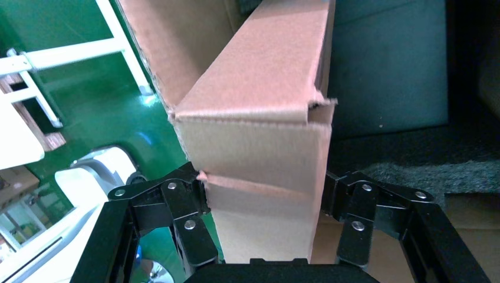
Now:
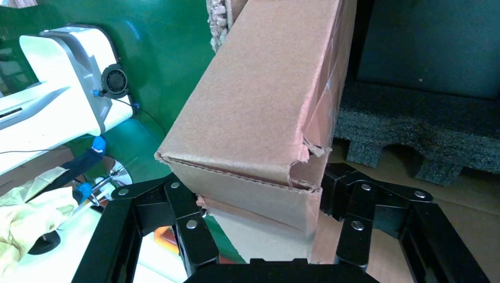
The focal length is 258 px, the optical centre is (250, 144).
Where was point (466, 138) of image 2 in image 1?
[430, 169]
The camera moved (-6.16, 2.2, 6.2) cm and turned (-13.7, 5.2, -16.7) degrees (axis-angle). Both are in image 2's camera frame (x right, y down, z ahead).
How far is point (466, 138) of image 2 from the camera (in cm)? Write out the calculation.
Same point in image 1: (430, 169)
Lens distortion: small
Without the rotation = (430, 169) rotated by (13.7, -5.2, 16.7) degrees = (390, 152)
Disparity in x = 390 − 466 = -76 px
Pixels from centre = 390 − 250 = 140 px
Depth = (focal length × move right − pixels from centre × move ahead) / disparity = (258 × (-6.16) − 140 × 6.2) / (-76) = (-1589.28 − 868) / (-76) = -2457.28 / (-76) = 32.3 cm
